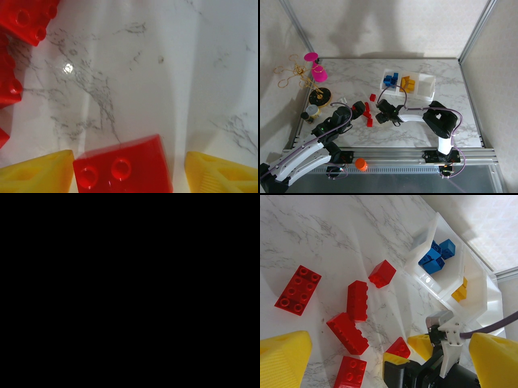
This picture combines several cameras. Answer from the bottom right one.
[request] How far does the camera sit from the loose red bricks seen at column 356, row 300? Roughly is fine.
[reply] That's 0.24 metres.
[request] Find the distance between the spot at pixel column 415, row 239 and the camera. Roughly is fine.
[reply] That's 0.42 metres.
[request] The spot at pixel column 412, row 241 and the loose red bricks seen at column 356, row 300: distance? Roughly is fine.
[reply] Estimated: 0.26 metres.
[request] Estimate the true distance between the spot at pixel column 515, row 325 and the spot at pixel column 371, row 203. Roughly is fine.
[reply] The distance is about 0.78 metres.
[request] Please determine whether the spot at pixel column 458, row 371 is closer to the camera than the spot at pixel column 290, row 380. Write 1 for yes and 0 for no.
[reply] 0
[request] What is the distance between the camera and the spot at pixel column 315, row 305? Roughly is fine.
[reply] Looks like 0.23 metres.
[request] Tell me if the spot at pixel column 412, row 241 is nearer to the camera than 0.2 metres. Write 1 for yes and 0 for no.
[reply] 0
